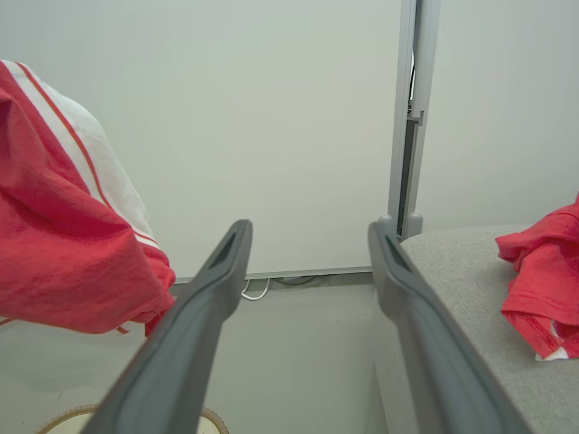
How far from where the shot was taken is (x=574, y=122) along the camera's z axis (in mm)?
631

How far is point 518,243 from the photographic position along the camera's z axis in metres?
0.27

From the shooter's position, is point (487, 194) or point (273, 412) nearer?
point (273, 412)

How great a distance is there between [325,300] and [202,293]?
0.81 m

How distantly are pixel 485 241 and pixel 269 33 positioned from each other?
55.4 cm

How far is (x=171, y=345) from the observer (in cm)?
6.3

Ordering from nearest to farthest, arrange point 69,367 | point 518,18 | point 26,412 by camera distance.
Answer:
1. point 518,18
2. point 26,412
3. point 69,367

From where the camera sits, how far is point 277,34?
59.2cm

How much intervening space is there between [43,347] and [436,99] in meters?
1.14

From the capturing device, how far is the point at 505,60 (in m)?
0.59

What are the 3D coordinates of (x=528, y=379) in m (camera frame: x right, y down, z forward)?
(0.198, 0.135, 0.223)

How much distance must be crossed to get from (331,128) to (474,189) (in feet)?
1.34

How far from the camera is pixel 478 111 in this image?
0.64 meters

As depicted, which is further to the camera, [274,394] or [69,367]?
[69,367]

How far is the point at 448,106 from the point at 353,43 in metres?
0.26

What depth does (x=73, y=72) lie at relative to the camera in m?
0.64

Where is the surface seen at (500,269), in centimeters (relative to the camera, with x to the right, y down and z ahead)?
(25.8, 6.5, 33.9)

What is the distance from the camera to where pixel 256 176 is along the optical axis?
72.7 centimetres

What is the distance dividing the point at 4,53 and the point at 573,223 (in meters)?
1.00

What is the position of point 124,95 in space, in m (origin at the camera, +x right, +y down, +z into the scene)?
(-0.357, -0.263, 0.655)

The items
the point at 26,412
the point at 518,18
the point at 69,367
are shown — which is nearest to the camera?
the point at 518,18

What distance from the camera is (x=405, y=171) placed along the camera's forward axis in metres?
0.72
